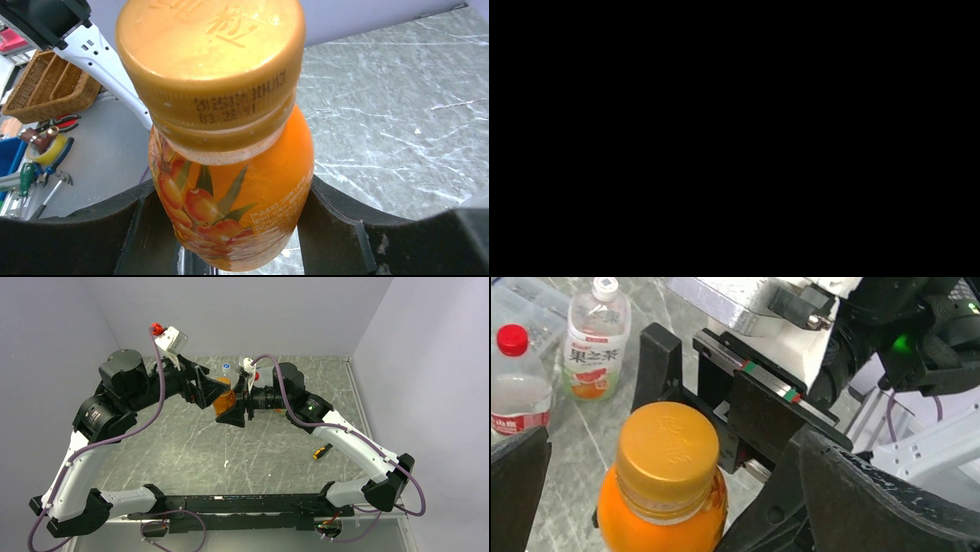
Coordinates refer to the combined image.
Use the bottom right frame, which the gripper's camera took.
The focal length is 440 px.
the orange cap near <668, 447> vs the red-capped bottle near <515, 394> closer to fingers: The orange cap
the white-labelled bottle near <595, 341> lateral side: Left
